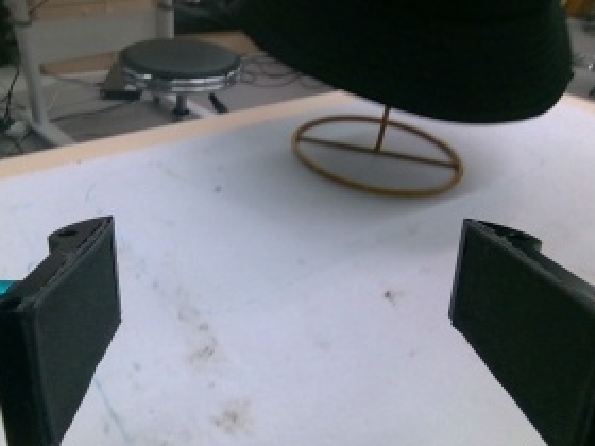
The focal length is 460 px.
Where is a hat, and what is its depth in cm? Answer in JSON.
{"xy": [415, 32], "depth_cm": 29.2}
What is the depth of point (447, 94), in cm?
29.2
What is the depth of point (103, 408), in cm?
20.8
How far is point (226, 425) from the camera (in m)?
0.205
